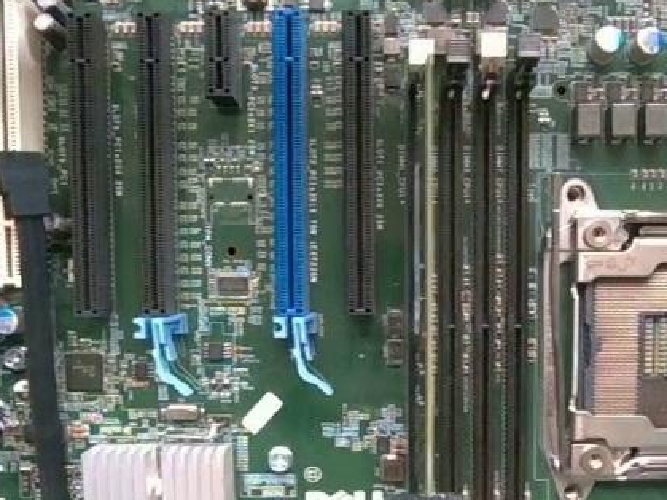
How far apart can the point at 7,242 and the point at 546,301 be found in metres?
0.163

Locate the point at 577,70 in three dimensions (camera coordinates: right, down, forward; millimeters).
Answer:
(76, -56, 195)

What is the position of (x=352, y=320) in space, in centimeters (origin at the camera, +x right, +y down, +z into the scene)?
(0.6, 2.2, 19.7)

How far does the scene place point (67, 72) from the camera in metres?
0.207

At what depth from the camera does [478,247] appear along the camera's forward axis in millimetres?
193

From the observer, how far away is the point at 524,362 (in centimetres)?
18.9

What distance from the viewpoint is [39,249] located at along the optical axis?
0.618ft

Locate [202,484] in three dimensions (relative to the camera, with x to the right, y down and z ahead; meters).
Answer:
(-0.040, 0.072, 0.190)

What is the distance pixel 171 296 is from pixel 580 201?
0.130 m

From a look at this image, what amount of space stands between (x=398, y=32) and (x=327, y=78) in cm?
2.6

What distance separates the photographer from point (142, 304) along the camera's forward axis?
0.193m

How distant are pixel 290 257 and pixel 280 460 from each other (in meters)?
0.065

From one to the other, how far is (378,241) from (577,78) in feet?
0.263

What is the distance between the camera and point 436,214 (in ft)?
0.639

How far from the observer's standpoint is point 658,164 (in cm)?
19.2

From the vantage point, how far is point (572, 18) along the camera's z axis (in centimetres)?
19.6

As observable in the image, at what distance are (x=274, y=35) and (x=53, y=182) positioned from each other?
83 millimetres

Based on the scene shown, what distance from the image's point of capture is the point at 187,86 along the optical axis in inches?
8.03
